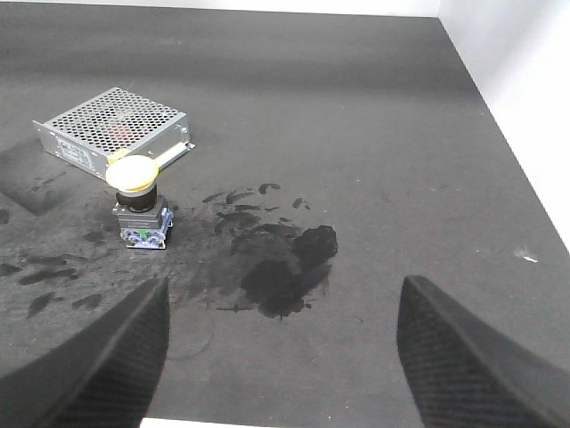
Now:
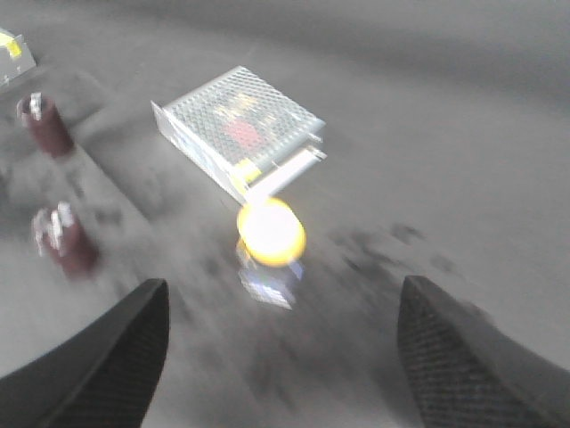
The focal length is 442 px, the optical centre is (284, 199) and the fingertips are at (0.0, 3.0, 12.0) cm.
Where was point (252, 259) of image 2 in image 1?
[122, 204]
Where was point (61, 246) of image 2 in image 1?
out of view
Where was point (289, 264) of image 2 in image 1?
[159, 209]
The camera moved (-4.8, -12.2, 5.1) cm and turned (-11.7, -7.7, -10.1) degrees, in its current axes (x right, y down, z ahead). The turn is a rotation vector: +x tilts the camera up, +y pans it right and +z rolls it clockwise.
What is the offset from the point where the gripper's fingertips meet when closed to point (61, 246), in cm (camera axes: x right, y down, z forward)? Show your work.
In image 1: out of view, so can't triangulate
Estimated depth ≈ 30.4 cm
Right of the camera = (x - centre x) × depth / focal length = (61 - 284) × 30.4 / 442 = -15.3 cm
Down from the camera = (y - centre y) × depth / focal length = (246 - 199) × 30.4 / 442 = 3.2 cm
Offset = (right, down, depth) - fingertips = (-15.3, 3.2, 30.4) - (0.0, 3.0, 12.0) = (-15.3, 0.2, 18.4) cm
Is that point where the fingertips would close? no
